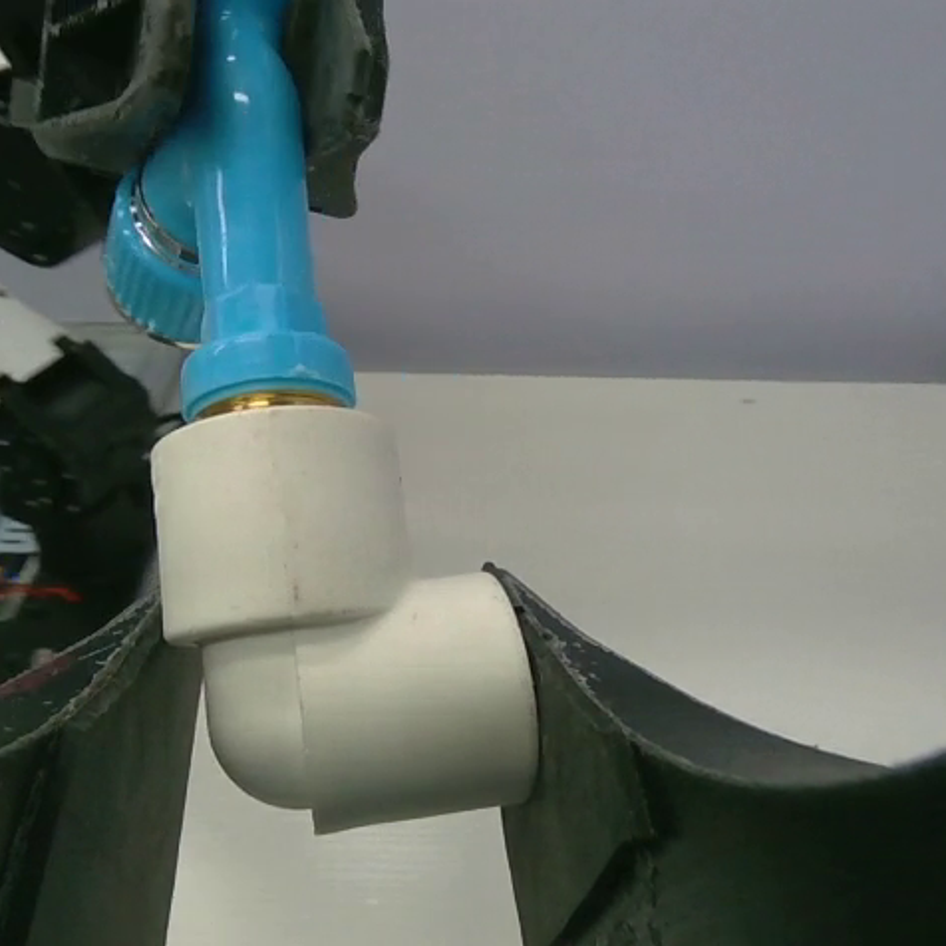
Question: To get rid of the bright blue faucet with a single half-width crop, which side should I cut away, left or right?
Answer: left

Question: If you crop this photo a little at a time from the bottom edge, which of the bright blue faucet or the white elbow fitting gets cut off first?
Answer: the white elbow fitting

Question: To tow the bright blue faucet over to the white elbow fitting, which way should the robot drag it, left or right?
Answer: right

